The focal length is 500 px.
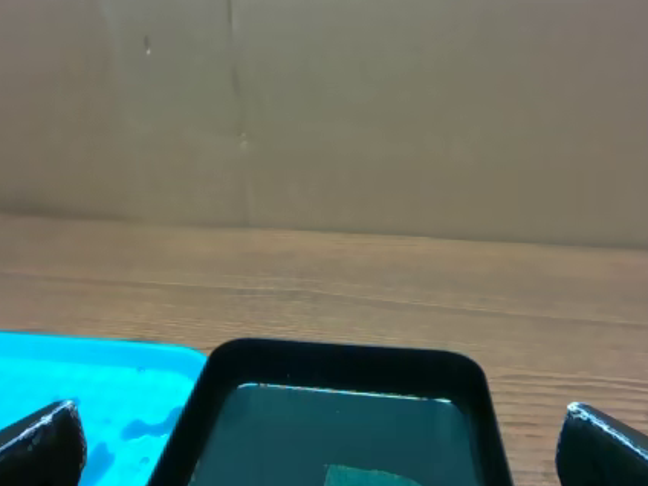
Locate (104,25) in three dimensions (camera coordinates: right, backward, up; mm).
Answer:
(-250, -560, 248)

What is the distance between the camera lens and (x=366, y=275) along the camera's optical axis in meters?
0.534

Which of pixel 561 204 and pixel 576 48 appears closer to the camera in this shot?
pixel 576 48

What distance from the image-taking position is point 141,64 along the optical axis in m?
0.576

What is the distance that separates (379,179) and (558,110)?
0.690ft

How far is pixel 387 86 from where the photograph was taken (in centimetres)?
55.6

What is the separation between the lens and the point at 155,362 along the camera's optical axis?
390 mm

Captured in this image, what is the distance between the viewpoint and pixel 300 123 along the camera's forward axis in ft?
1.925

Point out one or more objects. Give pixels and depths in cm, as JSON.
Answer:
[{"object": "cardboard wall", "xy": [323, 98], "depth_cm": 57.0}]

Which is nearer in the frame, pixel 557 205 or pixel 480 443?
pixel 480 443

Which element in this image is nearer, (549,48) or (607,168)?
(549,48)

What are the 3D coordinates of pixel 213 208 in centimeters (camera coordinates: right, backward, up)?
(-14.6, -65.4, 4.5)

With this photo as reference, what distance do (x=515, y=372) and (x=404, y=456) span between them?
0.133 meters

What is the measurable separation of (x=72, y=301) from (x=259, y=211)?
25.1 cm

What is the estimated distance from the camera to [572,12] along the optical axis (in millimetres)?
501

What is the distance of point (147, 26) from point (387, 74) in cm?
27.5

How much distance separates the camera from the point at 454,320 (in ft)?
1.498

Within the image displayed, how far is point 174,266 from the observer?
1.813 feet
